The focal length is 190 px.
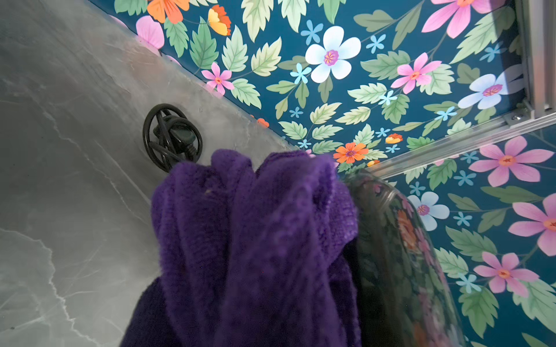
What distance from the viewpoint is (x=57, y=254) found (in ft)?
0.585

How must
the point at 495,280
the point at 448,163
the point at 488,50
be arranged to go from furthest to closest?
the point at 448,163
the point at 495,280
the point at 488,50

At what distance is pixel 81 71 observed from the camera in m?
0.240

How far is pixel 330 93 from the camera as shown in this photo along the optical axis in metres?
0.393

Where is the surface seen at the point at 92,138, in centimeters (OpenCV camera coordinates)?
(-20.3, -3.9, 22.5)

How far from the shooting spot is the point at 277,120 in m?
0.456

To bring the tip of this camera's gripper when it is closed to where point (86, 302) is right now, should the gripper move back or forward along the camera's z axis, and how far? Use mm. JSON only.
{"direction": "forward", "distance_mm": 86}

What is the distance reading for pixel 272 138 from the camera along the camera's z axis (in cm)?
44.4

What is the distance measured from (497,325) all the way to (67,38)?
0.762 m

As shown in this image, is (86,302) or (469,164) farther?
(469,164)

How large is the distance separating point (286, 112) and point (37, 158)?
1.252 feet

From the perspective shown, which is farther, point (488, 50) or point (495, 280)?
point (495, 280)

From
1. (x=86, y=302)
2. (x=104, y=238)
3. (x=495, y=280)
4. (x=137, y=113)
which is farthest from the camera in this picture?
(x=495, y=280)

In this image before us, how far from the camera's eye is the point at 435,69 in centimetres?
33.4

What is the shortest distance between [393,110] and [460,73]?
0.352ft

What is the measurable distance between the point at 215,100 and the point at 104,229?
0.843 feet

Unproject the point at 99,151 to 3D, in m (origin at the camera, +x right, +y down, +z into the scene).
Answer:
(-0.195, -0.025, 0.224)

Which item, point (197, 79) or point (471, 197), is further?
point (471, 197)

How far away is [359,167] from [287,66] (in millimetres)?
369

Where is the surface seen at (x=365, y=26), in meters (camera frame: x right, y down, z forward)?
(0.146, -0.211, 0.294)

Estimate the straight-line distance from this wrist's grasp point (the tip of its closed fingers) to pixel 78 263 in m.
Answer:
0.205

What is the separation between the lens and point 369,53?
1.069 feet

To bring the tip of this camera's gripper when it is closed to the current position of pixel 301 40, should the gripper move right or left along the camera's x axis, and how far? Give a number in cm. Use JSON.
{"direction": "right", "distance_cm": 5.3}

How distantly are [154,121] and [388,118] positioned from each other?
1.480 ft

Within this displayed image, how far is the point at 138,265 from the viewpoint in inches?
8.45

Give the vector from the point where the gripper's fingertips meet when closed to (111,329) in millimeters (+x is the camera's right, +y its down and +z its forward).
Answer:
(-150, 88, 90)

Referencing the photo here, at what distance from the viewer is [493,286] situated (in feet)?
1.143
